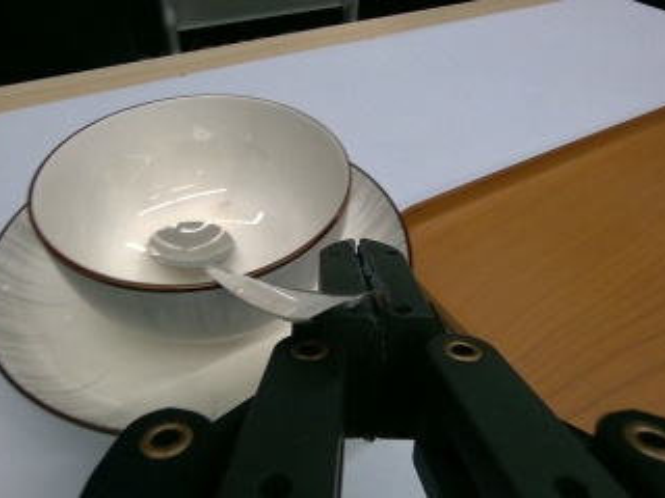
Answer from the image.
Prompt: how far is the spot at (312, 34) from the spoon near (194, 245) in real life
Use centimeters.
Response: My estimate is 39.6cm.

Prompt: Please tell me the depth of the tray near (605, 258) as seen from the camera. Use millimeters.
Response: Around 251mm.

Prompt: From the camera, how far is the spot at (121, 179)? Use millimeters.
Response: Its depth is about 192mm.

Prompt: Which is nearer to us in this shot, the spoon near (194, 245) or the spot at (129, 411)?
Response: The spot at (129, 411) is closer to the camera.

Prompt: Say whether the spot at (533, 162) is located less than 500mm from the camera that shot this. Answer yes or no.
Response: yes

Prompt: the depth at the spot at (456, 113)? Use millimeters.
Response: The spot at (456, 113) sits about 366mm away.

